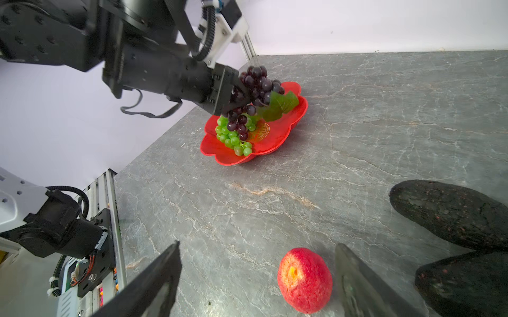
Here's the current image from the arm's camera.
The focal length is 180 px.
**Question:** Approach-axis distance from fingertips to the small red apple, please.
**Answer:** 0.043 metres

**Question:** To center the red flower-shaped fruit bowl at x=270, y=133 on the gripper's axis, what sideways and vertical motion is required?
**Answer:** 0.038 metres right, 0.061 metres down

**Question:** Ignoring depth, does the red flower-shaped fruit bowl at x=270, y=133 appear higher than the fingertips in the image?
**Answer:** yes

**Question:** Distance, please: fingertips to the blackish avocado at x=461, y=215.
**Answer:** 0.197 metres

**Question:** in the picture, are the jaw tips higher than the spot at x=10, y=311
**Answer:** yes

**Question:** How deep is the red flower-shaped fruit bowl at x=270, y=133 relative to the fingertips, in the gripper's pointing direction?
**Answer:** 0.320 metres

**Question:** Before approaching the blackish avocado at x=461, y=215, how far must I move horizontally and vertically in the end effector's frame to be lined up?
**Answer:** 0.186 metres right, 0.032 metres down

